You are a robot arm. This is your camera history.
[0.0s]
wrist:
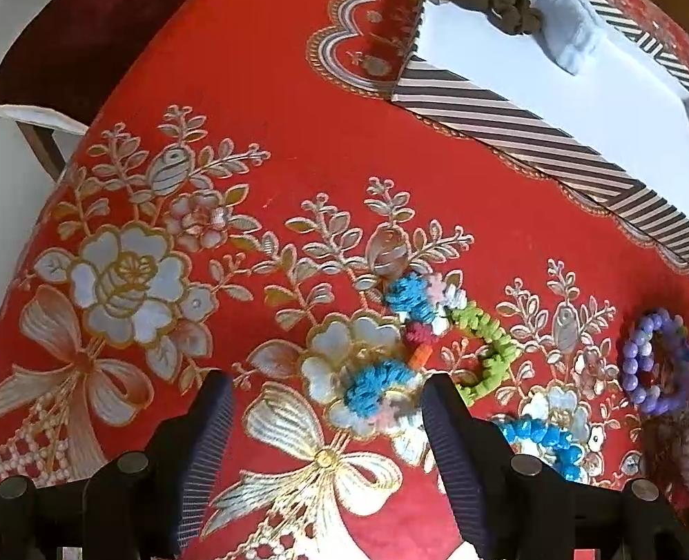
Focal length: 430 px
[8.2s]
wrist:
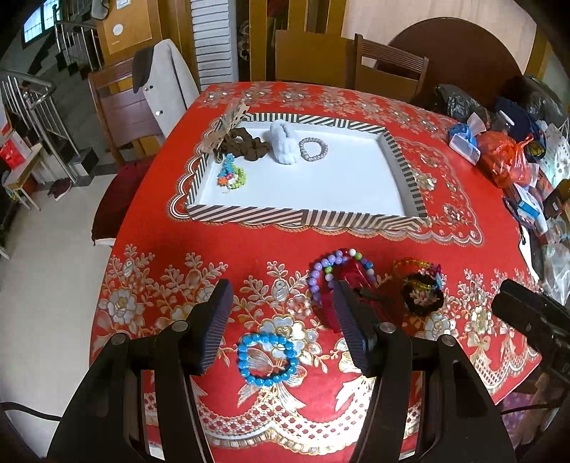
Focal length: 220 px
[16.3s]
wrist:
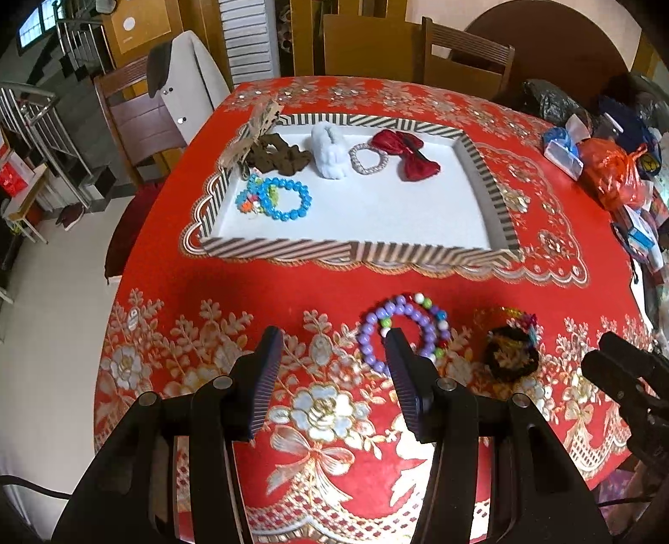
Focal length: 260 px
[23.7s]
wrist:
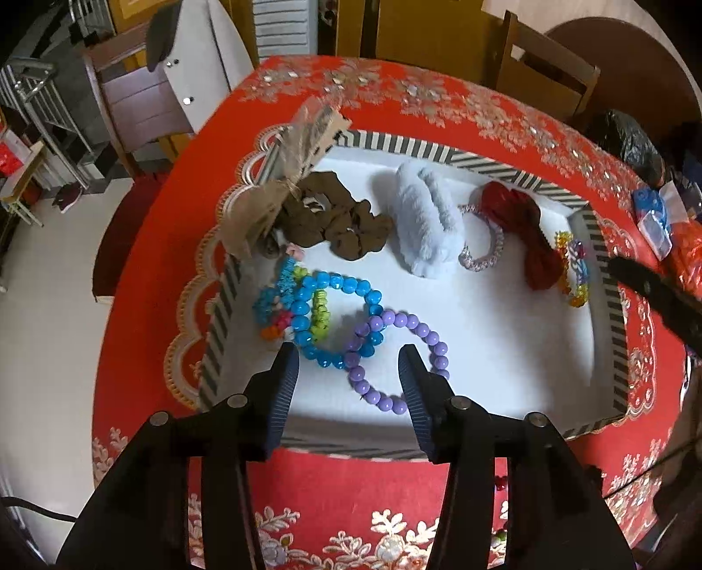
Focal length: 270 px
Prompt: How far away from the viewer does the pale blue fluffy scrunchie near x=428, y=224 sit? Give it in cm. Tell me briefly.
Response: Roughly 15.4 cm from the viewpoint.

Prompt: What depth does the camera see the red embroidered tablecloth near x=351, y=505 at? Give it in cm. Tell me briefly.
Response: The camera is 13.1 cm from the red embroidered tablecloth near x=351, y=505.

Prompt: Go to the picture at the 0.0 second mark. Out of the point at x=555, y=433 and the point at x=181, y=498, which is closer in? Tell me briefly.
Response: The point at x=181, y=498 is the nearer one.

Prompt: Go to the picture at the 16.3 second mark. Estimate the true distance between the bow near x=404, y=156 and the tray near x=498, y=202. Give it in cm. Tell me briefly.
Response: roughly 14.1 cm

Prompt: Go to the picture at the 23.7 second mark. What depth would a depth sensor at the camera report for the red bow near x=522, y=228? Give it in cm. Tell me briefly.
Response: 20.3 cm or so.

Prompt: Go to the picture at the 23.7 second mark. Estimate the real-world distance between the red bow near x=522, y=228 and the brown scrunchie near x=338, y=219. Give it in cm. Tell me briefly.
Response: It comes to 16.4 cm.

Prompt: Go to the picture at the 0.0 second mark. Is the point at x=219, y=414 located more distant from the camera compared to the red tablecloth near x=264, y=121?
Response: No

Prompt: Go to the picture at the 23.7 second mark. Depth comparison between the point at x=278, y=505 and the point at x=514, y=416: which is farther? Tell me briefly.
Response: The point at x=514, y=416 is more distant.

